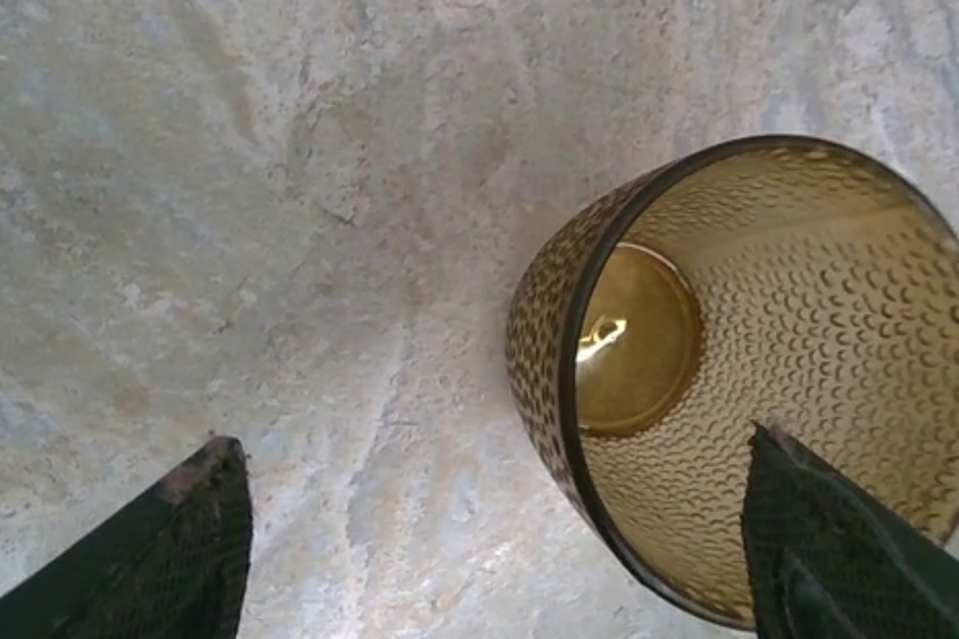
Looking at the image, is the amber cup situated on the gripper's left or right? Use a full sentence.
For alignment with the amber cup, the direction of travel is right.

